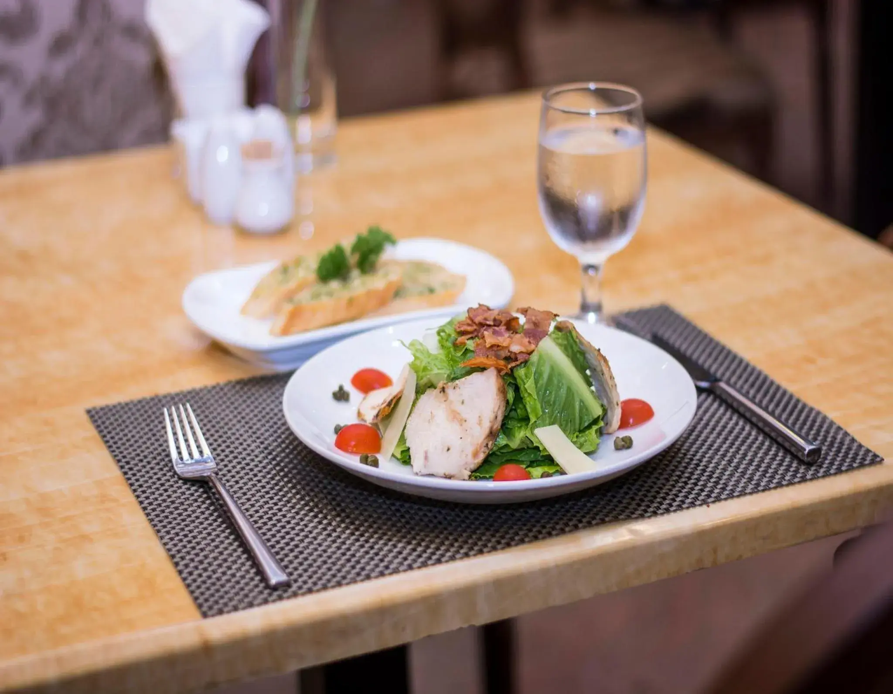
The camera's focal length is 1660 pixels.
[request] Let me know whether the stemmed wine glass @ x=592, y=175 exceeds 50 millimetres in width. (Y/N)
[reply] Y
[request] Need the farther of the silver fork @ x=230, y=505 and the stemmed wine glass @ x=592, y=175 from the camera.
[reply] the stemmed wine glass
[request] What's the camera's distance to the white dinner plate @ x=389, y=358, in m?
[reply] 1.12 metres
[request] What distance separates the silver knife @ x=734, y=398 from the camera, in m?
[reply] 1.08 metres
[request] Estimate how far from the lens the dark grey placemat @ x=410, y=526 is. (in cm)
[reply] 96 centimetres
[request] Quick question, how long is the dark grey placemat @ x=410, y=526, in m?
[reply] 0.43 metres
